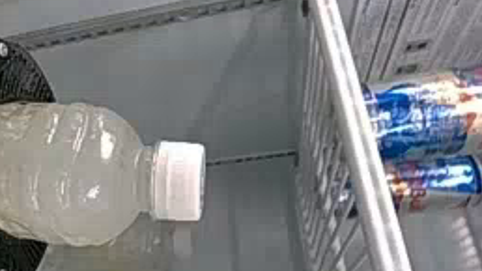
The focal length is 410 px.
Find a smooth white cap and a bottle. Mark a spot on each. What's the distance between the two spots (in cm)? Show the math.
Smooth white cap: at (180, 157), depth ≈ 15.0 cm
Bottle: at (42, 169), depth ≈ 13.7 cm
Difference in the image plane ≈ 4.7 cm
Depth difference = 15.0 − 13.7 = 1.3 cm
Straight-line distance = √(difference in the image plane² + depth difference²) = √(4.7² + 1.3²) = 4.9 cm
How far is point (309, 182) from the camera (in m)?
0.486
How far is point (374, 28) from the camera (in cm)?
34.5
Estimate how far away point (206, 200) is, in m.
0.587
